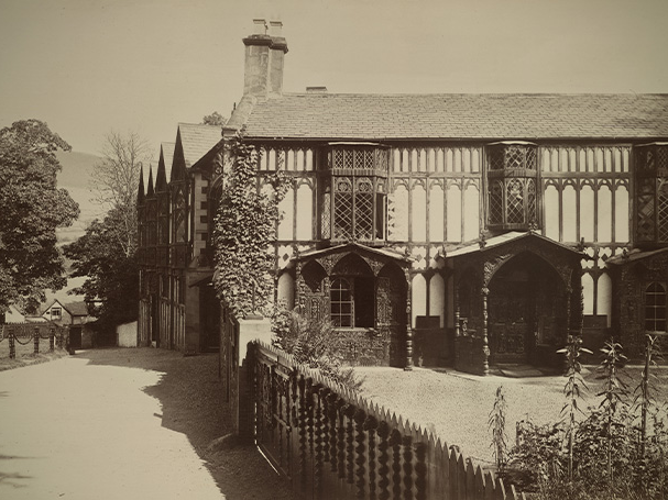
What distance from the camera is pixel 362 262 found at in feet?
58.7

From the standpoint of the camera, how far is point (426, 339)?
17883 mm

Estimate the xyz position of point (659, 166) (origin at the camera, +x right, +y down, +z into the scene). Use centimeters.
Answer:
(929, -239, 1737)

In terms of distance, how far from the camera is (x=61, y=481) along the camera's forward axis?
722cm

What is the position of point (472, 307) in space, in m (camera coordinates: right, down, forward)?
(3.98, 1.64, 17.47)

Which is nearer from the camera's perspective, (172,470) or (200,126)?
(172,470)

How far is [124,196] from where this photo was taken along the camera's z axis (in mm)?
21067

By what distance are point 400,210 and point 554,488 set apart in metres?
12.6

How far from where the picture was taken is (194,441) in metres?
9.93

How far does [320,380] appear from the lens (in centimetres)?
669

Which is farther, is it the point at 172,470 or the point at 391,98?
the point at 391,98

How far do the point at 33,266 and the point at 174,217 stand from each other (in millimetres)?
13409

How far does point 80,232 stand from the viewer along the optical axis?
25.9 m

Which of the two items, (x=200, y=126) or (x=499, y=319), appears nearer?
(x=499, y=319)

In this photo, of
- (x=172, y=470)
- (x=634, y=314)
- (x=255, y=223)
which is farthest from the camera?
(x=634, y=314)

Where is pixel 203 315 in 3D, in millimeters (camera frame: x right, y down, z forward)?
(-4814, 2427, 22420)

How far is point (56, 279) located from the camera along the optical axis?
12414 mm

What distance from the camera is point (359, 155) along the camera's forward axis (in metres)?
18.0

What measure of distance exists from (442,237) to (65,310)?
92.0ft

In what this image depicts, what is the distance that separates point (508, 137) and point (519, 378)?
691 cm

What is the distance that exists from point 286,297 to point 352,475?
40.1 feet

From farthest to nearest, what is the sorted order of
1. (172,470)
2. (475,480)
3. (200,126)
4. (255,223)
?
1. (200,126)
2. (255,223)
3. (172,470)
4. (475,480)

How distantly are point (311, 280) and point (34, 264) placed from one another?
775cm
